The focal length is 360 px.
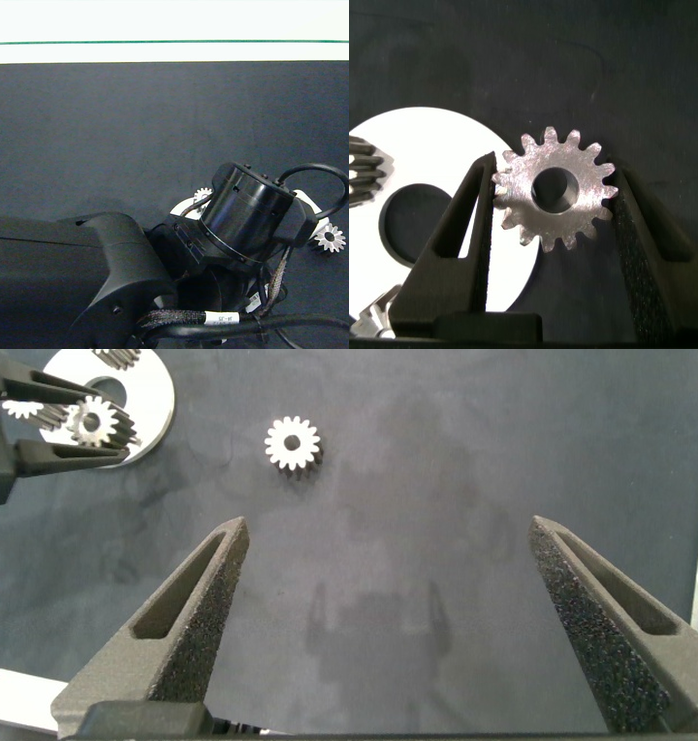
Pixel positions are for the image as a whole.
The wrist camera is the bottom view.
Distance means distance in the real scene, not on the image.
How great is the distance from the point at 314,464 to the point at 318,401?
3.01 inches

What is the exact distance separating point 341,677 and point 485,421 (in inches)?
11.02

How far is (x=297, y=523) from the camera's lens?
0.349 metres

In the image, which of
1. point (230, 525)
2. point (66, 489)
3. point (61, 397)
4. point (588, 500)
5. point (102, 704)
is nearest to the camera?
point (102, 704)

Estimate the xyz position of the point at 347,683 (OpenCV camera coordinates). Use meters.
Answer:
(-0.001, 0.126, 0.331)

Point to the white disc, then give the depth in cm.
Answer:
[154, 394], 36.4 cm

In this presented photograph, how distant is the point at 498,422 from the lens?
349mm

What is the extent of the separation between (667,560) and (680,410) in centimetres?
14.7

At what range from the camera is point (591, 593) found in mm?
88

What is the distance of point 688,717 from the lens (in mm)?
62

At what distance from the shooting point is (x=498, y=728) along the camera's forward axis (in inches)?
12.59

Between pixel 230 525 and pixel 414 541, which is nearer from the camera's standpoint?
pixel 230 525

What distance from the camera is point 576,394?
1.144 ft

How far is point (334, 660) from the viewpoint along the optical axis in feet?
1.094

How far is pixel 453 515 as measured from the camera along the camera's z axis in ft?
1.122

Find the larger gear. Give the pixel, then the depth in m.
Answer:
(293, 447), 0.341 m

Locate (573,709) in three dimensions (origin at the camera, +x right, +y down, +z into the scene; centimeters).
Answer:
(20.1, 14.7, 31.8)

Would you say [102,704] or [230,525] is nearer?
[102,704]

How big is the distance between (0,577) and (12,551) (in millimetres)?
27
